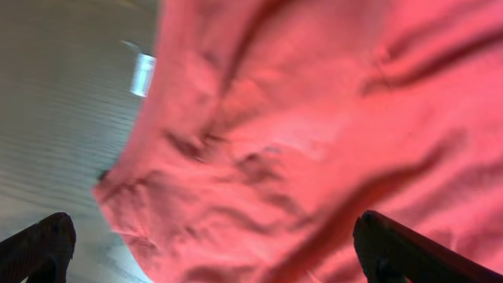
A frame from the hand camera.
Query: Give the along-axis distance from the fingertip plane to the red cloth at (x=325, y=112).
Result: Approx. 16 centimetres.
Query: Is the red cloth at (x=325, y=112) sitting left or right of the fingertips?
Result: It's right for the red cloth at (x=325, y=112).
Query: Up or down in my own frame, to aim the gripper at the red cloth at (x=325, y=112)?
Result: You'd move down.
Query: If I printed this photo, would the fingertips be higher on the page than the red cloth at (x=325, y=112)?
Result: No.
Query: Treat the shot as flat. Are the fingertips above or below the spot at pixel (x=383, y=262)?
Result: The fingertips appear above the spot at pixel (x=383, y=262) in the shot.
